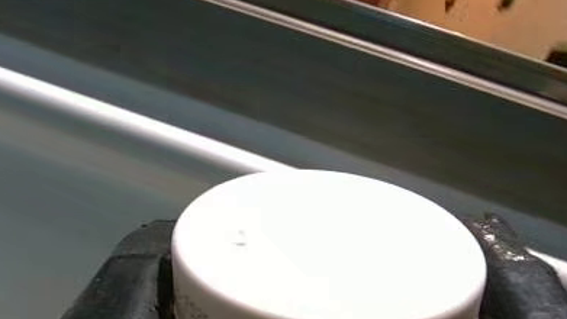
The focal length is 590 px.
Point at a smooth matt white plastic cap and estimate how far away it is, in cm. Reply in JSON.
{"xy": [328, 287], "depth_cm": 6.4}
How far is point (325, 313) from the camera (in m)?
0.060
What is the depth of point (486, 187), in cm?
15.1
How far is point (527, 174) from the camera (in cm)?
14.8
